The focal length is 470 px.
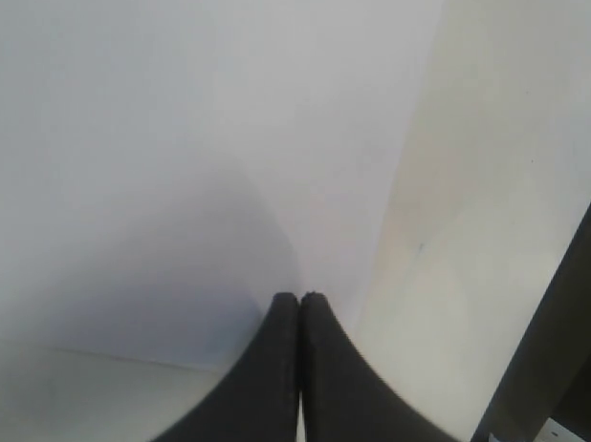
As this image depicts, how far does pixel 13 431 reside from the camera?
86mm

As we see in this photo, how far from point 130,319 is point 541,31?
0.736ft

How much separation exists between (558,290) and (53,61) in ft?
1.274

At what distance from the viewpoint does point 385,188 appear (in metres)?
0.152

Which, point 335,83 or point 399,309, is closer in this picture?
point 335,83

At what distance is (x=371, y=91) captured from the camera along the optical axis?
0.145m

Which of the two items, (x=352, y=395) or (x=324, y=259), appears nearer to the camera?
(x=352, y=395)

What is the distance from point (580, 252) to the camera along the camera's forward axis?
371mm

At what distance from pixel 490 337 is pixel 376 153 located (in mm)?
106

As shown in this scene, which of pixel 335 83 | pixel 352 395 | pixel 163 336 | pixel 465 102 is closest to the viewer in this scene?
pixel 352 395

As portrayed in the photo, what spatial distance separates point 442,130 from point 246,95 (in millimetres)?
87

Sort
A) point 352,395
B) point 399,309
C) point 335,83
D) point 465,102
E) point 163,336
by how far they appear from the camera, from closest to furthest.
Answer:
point 352,395
point 163,336
point 335,83
point 399,309
point 465,102

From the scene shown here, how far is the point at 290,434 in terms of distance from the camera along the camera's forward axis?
0.210 feet

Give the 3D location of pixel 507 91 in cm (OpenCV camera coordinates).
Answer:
(9.1, -5.6, 20.3)

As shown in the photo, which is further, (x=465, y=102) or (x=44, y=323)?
(x=465, y=102)

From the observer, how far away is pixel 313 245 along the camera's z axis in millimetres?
132

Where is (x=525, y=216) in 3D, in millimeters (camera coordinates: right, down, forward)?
(106, -2, 220)

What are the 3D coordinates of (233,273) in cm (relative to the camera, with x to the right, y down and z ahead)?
(-1.5, 1.3, 11.5)

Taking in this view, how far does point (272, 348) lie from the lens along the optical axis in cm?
8.9

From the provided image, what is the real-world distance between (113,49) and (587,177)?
0.883 ft

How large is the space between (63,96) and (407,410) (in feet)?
0.266

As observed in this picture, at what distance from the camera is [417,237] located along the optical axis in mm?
164

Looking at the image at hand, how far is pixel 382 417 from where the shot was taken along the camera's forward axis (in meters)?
0.069
